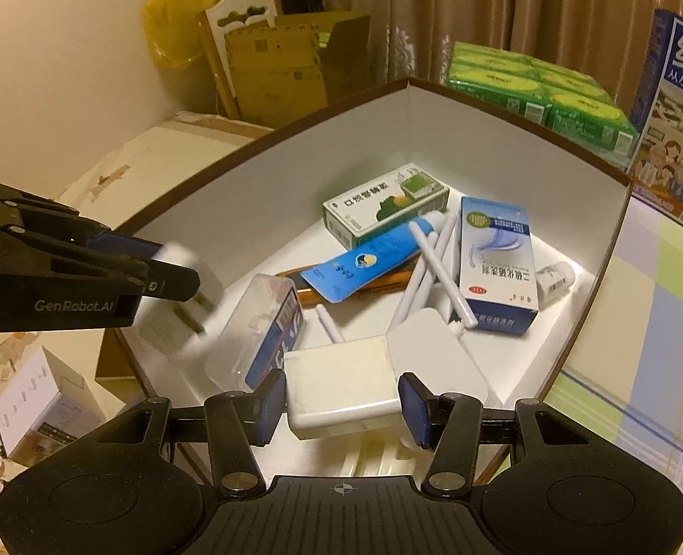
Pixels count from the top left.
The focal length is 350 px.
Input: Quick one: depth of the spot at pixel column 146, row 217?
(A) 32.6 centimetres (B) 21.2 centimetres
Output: (B) 21.2 centimetres
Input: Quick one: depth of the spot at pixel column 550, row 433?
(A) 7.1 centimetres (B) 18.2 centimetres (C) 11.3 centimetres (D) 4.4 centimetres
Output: (A) 7.1 centimetres
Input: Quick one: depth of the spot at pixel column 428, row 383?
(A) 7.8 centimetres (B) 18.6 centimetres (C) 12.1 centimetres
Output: (B) 18.6 centimetres
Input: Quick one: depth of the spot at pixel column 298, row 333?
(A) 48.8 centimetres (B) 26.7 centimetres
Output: (B) 26.7 centimetres
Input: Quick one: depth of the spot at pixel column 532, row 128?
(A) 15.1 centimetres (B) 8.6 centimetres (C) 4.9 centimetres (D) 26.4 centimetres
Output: (D) 26.4 centimetres
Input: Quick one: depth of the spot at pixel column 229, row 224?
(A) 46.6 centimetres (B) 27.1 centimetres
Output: (B) 27.1 centimetres
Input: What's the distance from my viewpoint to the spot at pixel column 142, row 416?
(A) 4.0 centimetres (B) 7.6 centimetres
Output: (B) 7.6 centimetres
